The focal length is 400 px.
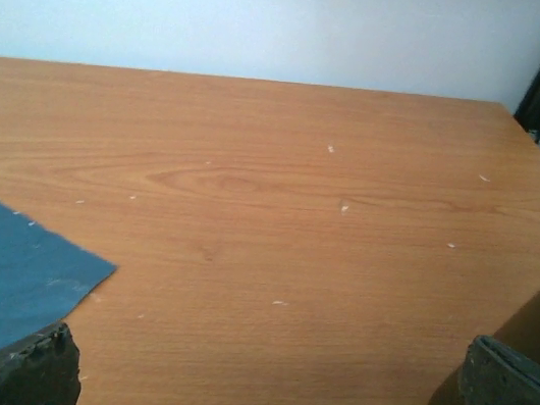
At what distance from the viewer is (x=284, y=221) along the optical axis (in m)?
0.278

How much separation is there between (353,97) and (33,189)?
318mm

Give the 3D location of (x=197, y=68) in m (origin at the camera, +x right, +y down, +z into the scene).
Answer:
(-0.083, -0.151, 0.453)

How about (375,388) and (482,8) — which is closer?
(375,388)

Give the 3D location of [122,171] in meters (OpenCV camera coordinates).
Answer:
(-0.112, -0.023, 0.303)

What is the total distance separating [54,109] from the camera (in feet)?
1.187

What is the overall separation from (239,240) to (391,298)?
10.1cm

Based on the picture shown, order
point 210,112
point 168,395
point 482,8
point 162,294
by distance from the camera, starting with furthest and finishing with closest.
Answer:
1. point 482,8
2. point 210,112
3. point 162,294
4. point 168,395

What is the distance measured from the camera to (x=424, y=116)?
1.364ft

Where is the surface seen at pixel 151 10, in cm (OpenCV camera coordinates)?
(-12.3, -19.9, 41.4)

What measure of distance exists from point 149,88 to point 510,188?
0.350 metres

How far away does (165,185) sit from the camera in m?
0.296

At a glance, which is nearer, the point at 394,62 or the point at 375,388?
the point at 375,388

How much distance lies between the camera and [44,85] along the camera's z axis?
397mm

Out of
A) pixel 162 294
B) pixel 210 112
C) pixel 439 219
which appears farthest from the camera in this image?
pixel 210 112

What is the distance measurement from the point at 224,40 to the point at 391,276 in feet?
1.028

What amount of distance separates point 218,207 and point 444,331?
6.41 inches

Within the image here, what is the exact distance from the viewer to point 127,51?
1.449 ft

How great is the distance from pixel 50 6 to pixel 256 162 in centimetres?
29.1

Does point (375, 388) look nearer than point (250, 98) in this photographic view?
Yes

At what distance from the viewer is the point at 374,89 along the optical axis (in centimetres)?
46.4

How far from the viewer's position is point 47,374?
78mm

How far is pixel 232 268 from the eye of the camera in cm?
24.3
